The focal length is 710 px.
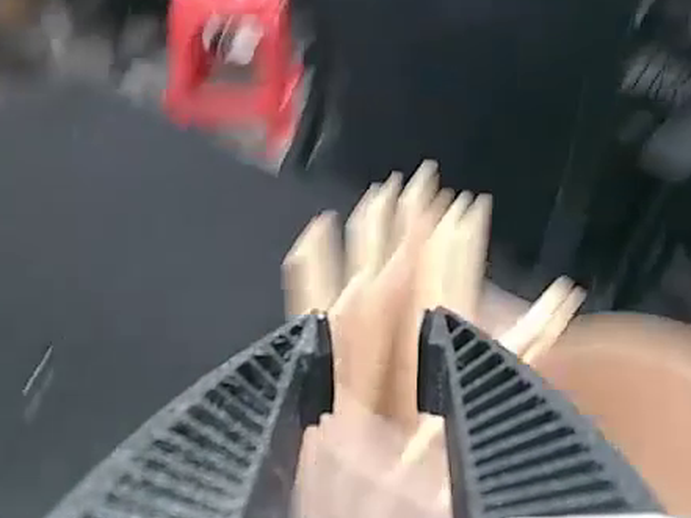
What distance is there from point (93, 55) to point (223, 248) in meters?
2.010

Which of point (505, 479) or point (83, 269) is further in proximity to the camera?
point (83, 269)

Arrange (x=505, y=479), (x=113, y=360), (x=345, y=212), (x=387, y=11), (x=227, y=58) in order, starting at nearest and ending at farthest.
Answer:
(x=505, y=479)
(x=113, y=360)
(x=345, y=212)
(x=387, y=11)
(x=227, y=58)

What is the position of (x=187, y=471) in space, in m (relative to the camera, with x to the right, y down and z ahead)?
(-0.020, 0.027, 0.093)

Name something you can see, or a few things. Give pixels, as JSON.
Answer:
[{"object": "tan paper cup", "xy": [690, 440]}]

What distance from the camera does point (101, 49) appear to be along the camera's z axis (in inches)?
91.05

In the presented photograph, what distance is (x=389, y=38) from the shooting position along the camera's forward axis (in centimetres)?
73.3

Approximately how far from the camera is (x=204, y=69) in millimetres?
2075

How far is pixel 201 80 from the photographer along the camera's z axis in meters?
2.069

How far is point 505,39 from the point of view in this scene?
0.667m

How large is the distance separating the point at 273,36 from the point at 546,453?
183.0 cm

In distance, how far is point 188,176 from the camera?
1.876ft

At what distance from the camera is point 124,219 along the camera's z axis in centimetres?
52.8

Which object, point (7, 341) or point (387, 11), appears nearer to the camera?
point (7, 341)

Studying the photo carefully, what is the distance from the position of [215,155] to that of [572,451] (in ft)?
1.739

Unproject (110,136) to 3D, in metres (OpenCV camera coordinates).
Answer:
(-0.197, -0.103, 0.604)

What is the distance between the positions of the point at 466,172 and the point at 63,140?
41.3cm

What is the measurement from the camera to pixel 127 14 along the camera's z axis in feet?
7.544
